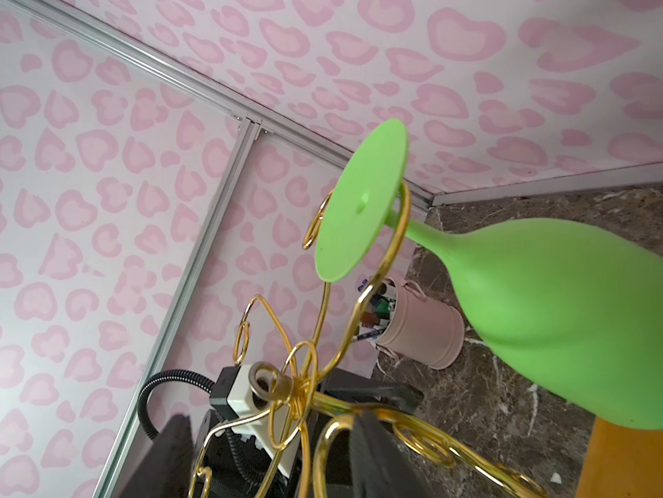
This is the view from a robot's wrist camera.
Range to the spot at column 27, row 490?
Roughly 63 centimetres from the viewpoint.
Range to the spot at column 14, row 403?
Roughly 61 centimetres from the viewpoint.
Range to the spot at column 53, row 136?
Roughly 60 centimetres from the viewpoint.
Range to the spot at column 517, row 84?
Roughly 42 centimetres from the viewpoint.
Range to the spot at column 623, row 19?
Roughly 31 centimetres from the viewpoint.
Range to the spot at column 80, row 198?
Roughly 62 centimetres from the viewpoint.
